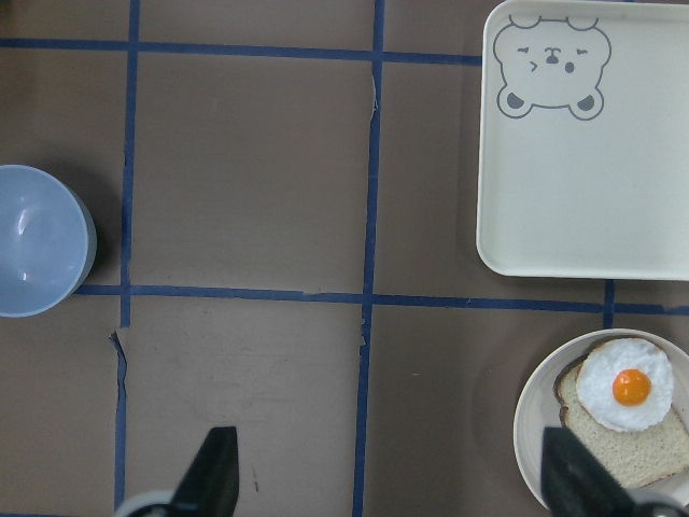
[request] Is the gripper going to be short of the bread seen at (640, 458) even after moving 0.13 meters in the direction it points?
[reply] yes
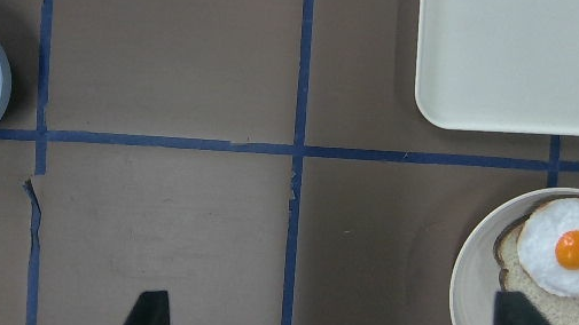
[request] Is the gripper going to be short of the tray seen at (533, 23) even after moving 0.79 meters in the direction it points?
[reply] no
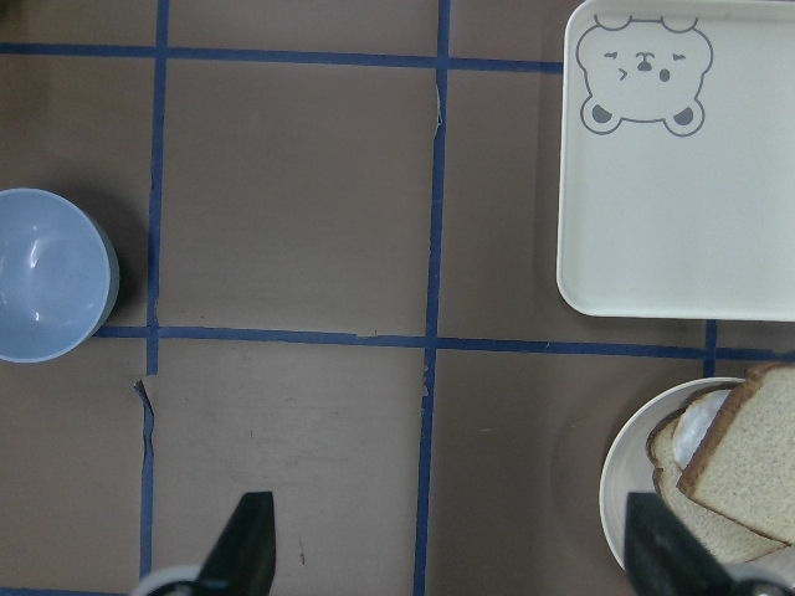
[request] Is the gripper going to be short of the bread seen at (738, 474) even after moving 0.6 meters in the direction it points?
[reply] no
